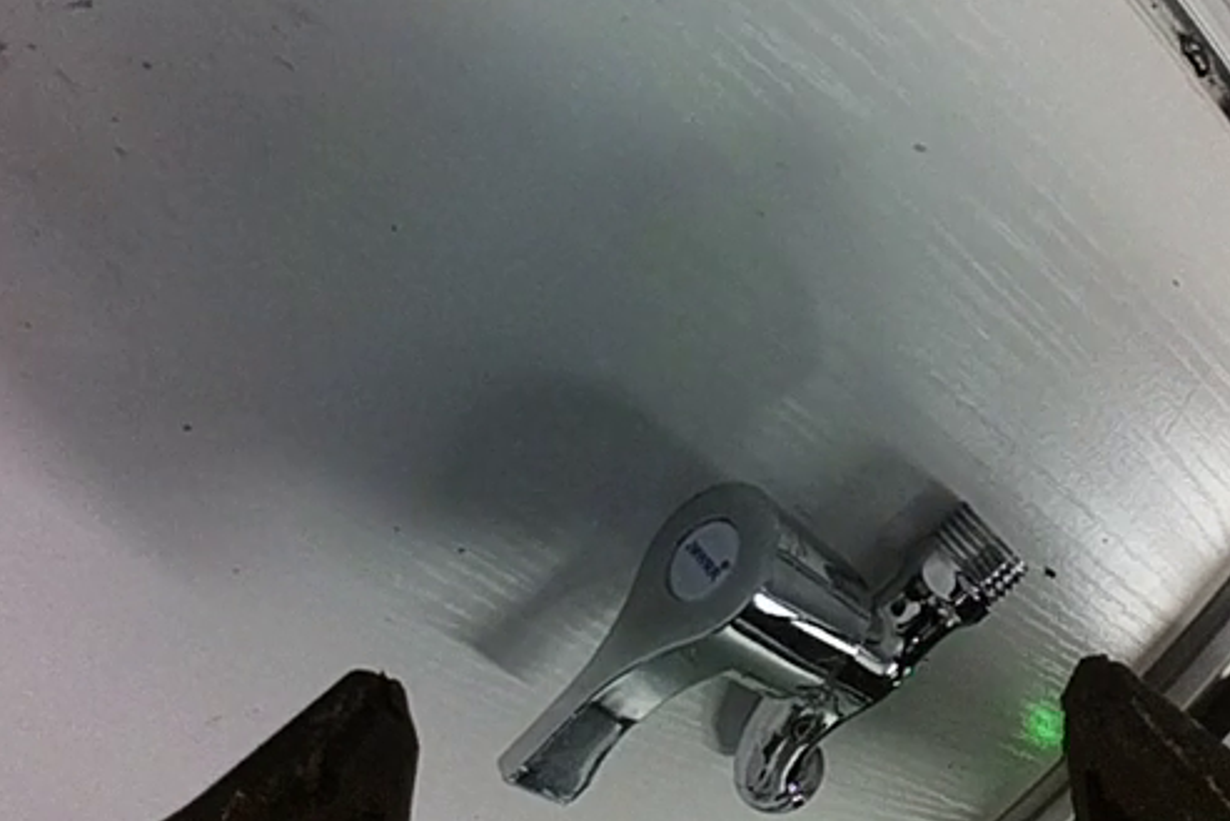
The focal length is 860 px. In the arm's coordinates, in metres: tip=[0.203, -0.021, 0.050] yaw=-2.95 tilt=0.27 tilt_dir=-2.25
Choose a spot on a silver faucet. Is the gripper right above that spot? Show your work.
Silver faucet: pixel (742, 597)
Going straight down, the gripper lands at: (690, 536)
Gap right in the picture ~ 0.005 m
Gap up in the picture ~ -0.004 m
Picture right, in the arm's axes = (cos(yaw), sin(yaw)) = (cos(-2.95), sin(-2.95)) = (-0.982, -0.190)
Picture up, in the arm's axes = (-sin(yaw), cos(yaw)) = (0.190, -0.982)
Move = gap right * picture right + gap up * picture up = 0.005 * (-0.982, -0.190) + (-0.004) * (0.190, -0.982) = (-0.006, 0.003) m
New position = tip + move = (0.203, -0.021) + (-0.006, 0.003) = (0.197, -0.018) m
Length of the move = sqrt((-0.006)**2 + 0.003**2) = 0.007 m
Lined up (within 0.02 m)? 0.007 < 0.02, so yes
